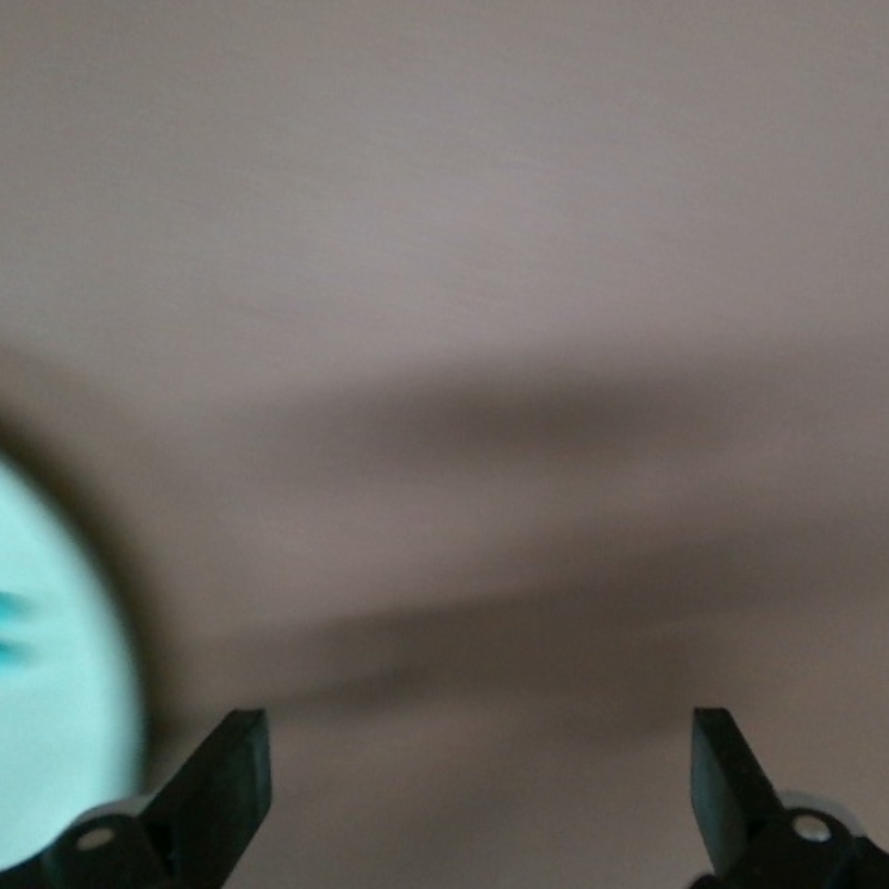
Question: the 3d offset from hand to the green plate near (x=41, y=612) in hand frame
Answer in inches. No need to be exact. Format: JSON Use signs: + is right and down and forward.
Answer: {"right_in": -5, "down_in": 0, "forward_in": 2}

